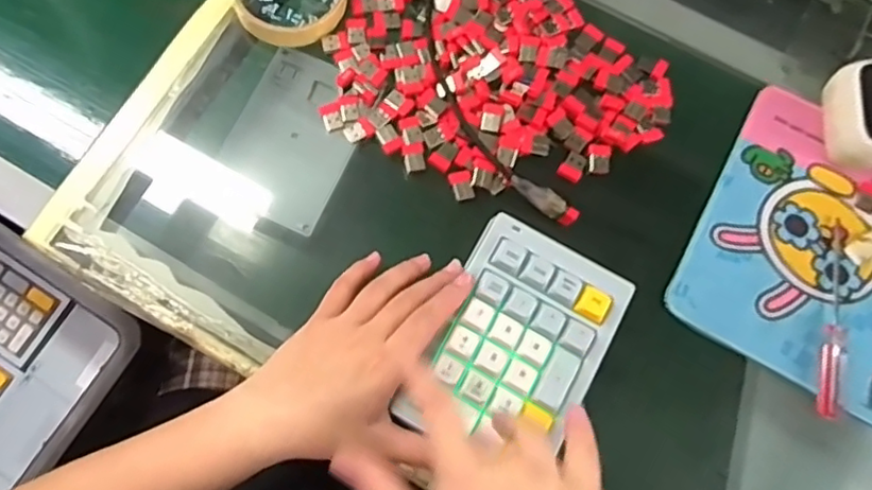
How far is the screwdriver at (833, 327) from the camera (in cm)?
41.2
